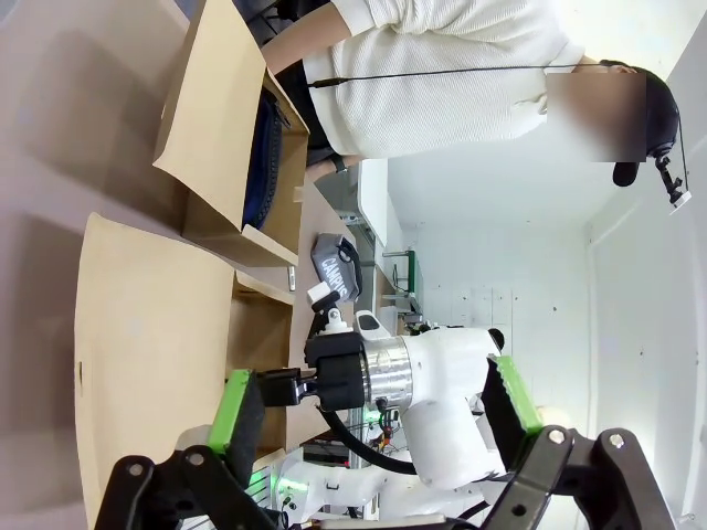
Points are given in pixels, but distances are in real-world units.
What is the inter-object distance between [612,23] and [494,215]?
2.039 metres

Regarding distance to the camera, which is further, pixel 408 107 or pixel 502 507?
pixel 408 107

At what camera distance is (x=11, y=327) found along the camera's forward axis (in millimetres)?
231

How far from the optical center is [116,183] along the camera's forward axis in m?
0.350

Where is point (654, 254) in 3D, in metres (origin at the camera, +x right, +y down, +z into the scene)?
(1.953, -0.106, 2.082)

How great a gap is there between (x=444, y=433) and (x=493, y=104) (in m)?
0.673

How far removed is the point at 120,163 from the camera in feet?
1.159

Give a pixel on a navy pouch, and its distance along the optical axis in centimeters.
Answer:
(266,145), 52.7 centimeters

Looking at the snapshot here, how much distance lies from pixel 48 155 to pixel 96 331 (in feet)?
0.540

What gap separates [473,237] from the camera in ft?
12.129

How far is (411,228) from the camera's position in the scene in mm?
3960

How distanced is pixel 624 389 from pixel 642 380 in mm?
267

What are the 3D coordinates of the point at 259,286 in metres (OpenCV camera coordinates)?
(-0.114, 0.019, 0.476)

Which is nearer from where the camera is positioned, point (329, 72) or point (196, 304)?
point (196, 304)

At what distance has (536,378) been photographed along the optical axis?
10.188ft

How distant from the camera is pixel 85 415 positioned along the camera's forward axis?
0.219 metres

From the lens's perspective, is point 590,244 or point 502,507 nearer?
point 502,507

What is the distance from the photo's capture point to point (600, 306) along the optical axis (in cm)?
294.3

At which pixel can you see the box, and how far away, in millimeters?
[211,133], 338 millimeters
